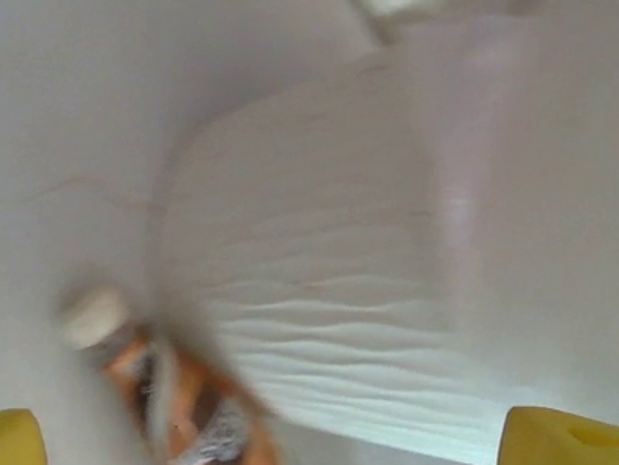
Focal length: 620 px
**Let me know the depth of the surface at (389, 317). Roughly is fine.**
About 262 mm.

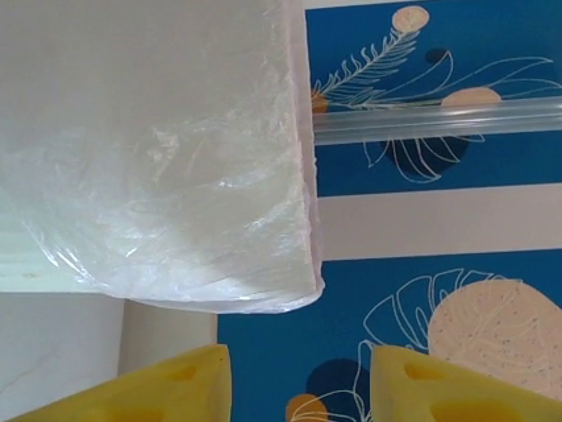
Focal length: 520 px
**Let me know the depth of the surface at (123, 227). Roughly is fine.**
About 163 mm.

